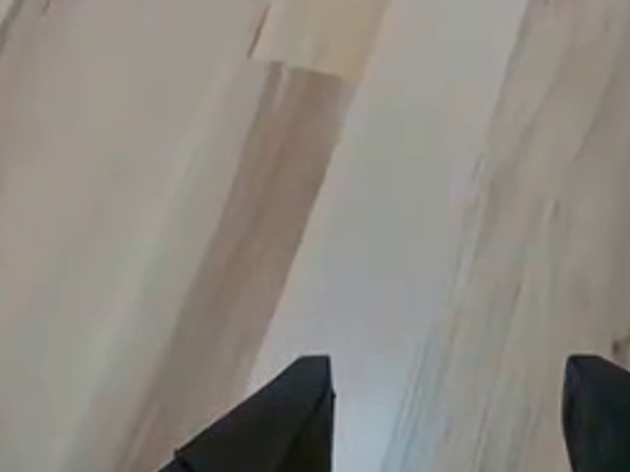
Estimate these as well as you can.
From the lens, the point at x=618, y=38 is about 24.5 cm away.
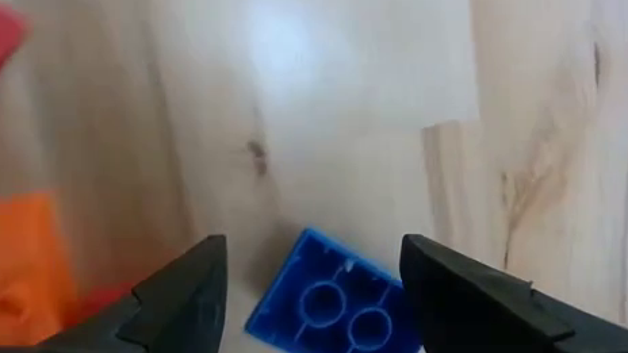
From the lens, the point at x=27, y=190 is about 11.4 cm away.
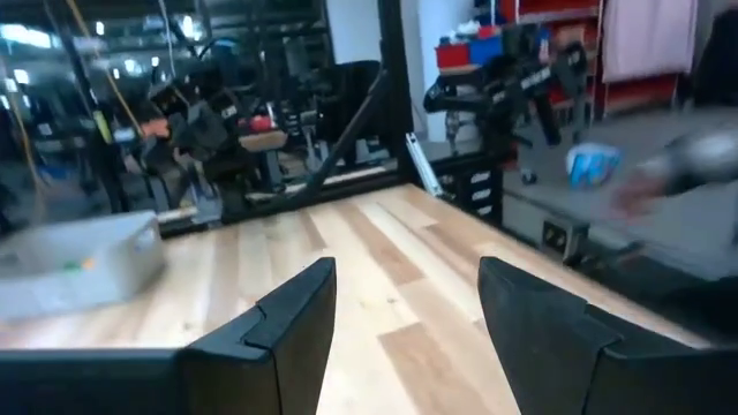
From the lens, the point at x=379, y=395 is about 26.0 cm away.
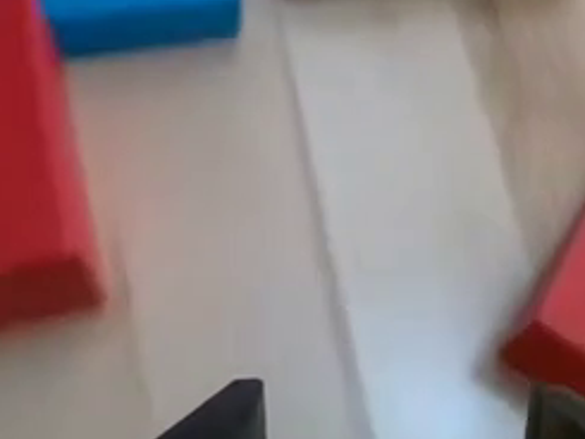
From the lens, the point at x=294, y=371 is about 15.8 cm away.
